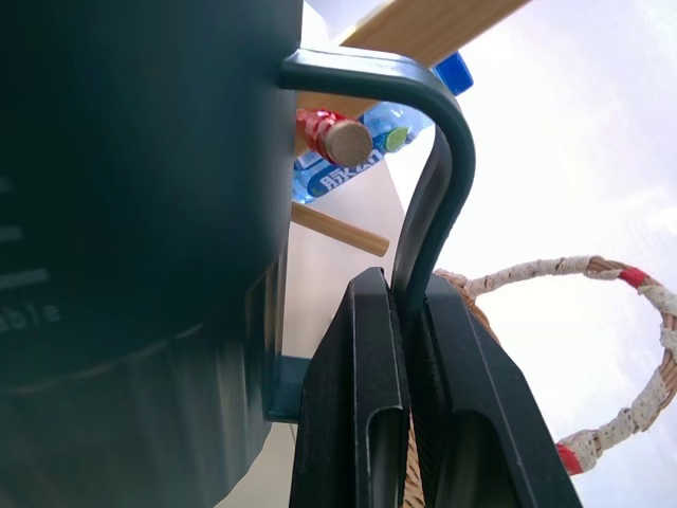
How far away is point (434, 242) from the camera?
6.8 cm

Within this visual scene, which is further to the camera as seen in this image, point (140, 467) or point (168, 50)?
point (140, 467)

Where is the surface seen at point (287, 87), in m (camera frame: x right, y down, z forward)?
(-0.007, -0.025, 0.061)

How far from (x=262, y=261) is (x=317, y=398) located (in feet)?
0.08

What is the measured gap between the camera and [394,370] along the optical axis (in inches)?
2.45

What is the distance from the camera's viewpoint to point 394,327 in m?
0.07

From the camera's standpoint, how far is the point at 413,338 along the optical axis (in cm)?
7.4

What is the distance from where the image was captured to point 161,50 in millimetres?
52

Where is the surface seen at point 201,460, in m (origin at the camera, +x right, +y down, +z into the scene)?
(-0.029, 0.045, 0.090)

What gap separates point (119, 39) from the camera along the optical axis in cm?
4.8

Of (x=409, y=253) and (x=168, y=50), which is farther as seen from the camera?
(x=409, y=253)

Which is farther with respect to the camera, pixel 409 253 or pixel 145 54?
pixel 409 253

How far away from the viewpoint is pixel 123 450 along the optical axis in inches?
2.99

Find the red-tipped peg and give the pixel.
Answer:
(337,135)

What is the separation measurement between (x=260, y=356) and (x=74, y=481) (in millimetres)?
40

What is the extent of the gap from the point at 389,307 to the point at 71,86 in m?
0.06

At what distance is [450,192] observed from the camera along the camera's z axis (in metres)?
0.06

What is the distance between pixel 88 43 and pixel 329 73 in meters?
0.03
